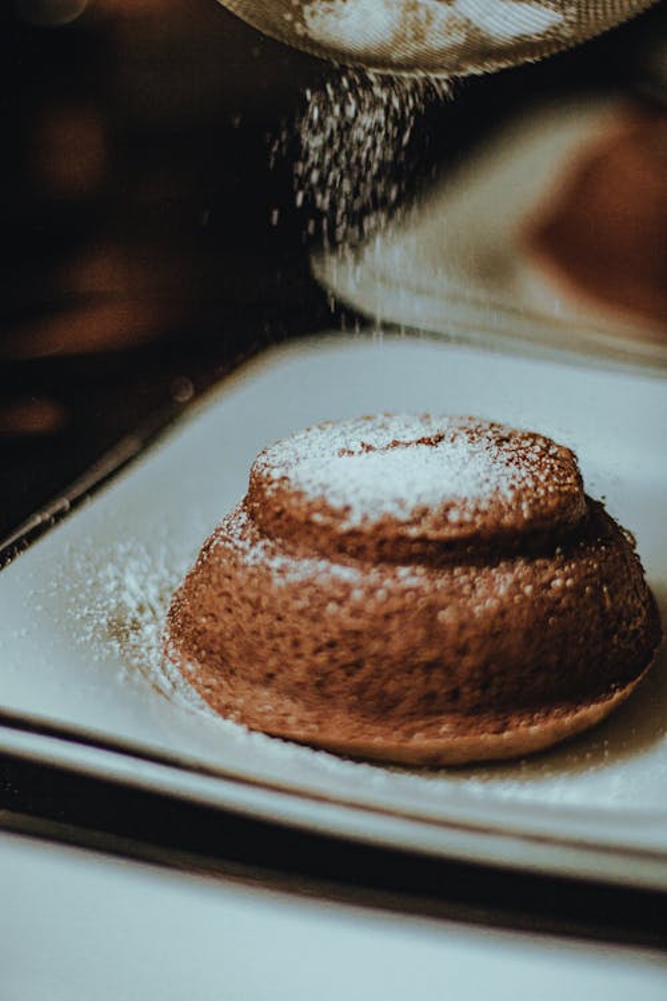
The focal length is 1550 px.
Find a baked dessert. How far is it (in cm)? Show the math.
Pixel: (414, 595)
Edges: (178, 595), (650, 595)
Span in pixels = 650 - 178 = 472 px
Real span ≈ 7.6 cm
Depth = focal length * real span / span in pixels = 1550 * 7.6 / 472 = 25.0 cm
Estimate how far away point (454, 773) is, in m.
0.24
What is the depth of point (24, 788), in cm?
22.8
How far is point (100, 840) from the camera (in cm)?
22.7
